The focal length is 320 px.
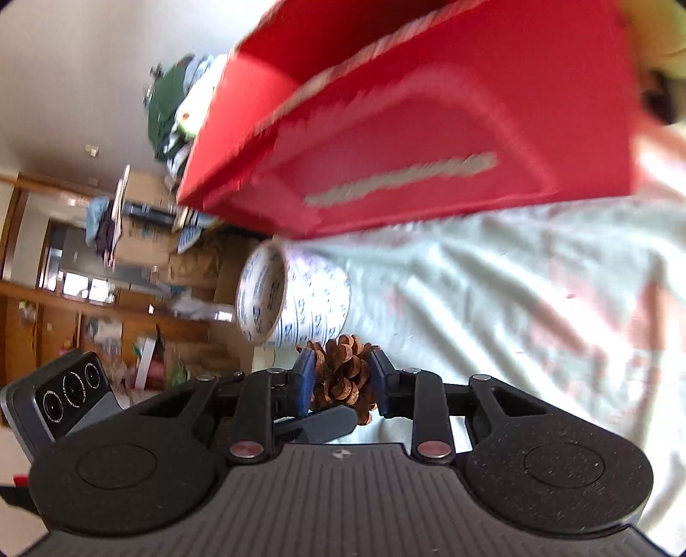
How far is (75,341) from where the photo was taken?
1900 millimetres

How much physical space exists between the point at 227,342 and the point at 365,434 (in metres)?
2.229

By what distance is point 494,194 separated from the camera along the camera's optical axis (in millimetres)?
151

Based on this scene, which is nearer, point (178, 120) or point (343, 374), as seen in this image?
point (343, 374)

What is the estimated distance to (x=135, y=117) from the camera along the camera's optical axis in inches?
37.36

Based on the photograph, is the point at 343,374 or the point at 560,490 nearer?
the point at 560,490

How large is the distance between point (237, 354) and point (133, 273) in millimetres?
2280

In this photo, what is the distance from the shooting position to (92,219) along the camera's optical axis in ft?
3.252

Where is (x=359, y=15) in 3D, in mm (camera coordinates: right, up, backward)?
(14, 233, -212)

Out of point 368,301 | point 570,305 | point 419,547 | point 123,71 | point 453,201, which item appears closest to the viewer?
point 419,547

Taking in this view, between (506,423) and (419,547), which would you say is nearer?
(419,547)

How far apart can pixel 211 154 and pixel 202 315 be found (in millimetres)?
2714

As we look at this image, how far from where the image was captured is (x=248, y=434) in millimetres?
62

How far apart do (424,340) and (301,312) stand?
8.6 cm

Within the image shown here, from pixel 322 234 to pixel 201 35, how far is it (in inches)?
29.96

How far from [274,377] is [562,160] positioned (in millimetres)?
140

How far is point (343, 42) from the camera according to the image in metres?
0.250

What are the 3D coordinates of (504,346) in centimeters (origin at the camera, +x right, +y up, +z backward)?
(8.7, -3.7, -15.5)

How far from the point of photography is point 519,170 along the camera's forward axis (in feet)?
0.402

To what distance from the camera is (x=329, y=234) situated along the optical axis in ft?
0.915

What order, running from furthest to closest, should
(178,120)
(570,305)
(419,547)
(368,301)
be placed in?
(178,120)
(368,301)
(570,305)
(419,547)

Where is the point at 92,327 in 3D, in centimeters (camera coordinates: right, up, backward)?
(-200.2, -39.2, -195.8)

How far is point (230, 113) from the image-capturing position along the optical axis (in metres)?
0.268
